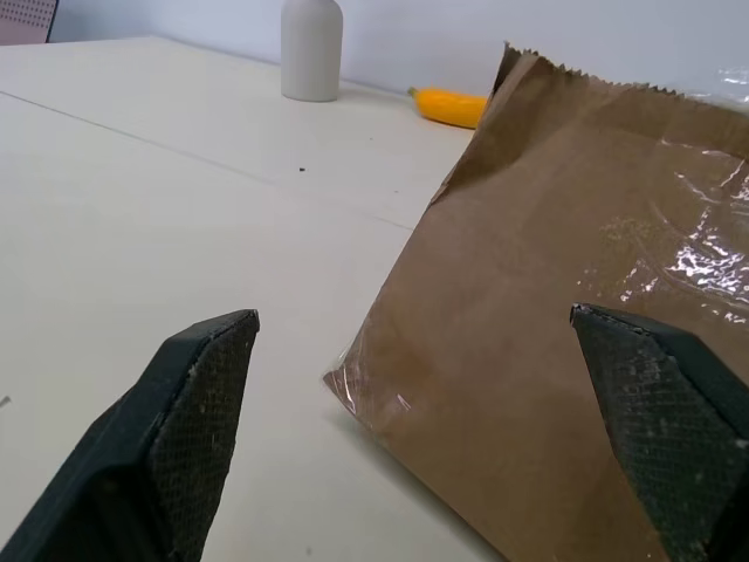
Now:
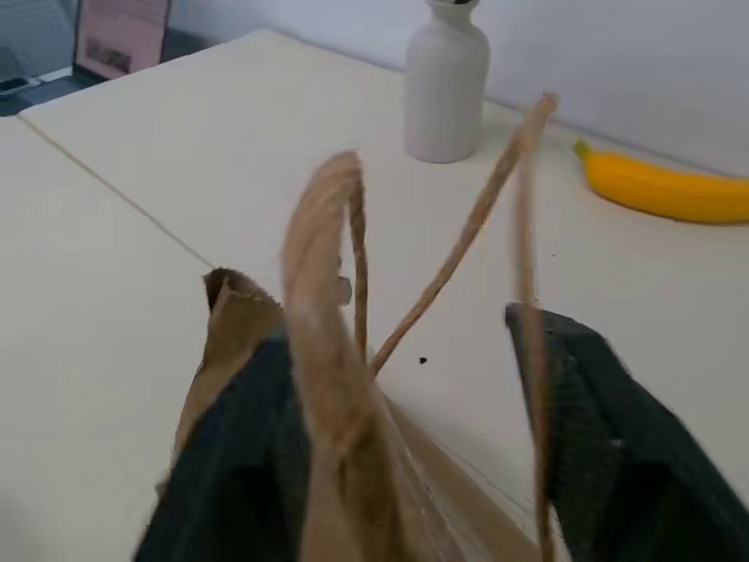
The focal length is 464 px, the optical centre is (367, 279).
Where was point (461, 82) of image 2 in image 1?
[317, 39]
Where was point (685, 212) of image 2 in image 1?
hidden
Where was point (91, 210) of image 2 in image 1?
out of view
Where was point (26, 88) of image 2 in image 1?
out of view
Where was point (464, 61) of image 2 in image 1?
[318, 22]
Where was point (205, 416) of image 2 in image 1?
on the gripper
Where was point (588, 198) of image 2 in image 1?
[418, 126]
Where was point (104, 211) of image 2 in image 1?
out of view
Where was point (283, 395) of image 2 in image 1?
on the gripper
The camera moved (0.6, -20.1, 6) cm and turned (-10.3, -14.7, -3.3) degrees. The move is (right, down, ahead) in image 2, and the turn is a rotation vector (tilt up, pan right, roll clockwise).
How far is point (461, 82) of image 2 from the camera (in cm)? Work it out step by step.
In image 1: (317, 39)
Lens distortion: small
With the camera's turn undone = (317, 39) rotated by (10.3, 14.7, 3.3) degrees = (457, -82)
Parallax in y = -82 - 82 = -164 px
Pixels from centre = -82 - 279 = -361 px
Depth = (focal length · move down - pixels from centre · move ahead) / parallax = (464 · (-20.1) - (-361) · 6) / (-164) = (-9326.4 - (-2166)) / (-164) = -7160.4 / (-164) = 43.7 cm
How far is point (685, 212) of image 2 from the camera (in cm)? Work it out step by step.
In image 1: hidden, so can't triangulate
Depth by eye ≈ 40.6 cm
